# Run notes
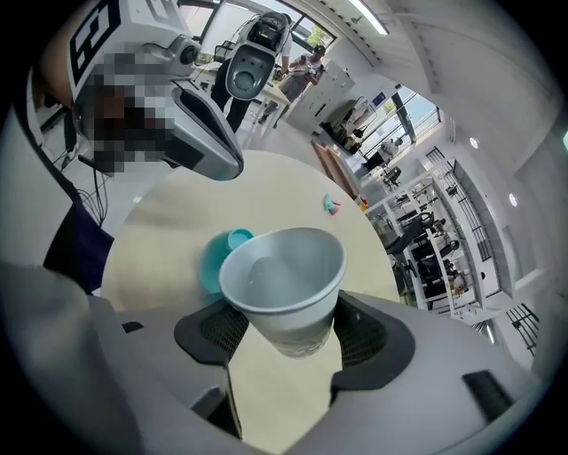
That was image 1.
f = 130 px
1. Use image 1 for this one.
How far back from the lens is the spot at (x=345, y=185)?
2.55m
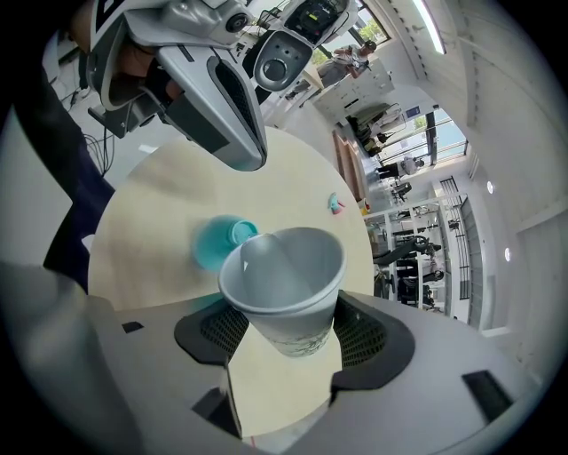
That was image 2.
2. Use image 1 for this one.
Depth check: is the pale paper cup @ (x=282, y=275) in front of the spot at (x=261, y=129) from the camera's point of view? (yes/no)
Yes
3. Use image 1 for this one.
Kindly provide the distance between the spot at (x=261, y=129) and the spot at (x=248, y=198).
2.58m
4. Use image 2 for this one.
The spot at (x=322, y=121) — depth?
2.66m
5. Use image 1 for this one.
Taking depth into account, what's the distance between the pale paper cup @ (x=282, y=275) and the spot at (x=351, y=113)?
4.71m
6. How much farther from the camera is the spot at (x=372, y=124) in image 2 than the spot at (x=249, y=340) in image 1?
2.74m
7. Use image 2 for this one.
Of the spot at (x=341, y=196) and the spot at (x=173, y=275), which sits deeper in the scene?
The spot at (x=341, y=196)
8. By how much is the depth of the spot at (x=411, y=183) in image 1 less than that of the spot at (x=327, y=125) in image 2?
1.42m
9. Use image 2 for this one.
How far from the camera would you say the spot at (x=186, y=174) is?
0.20m
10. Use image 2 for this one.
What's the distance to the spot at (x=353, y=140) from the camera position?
3.08m
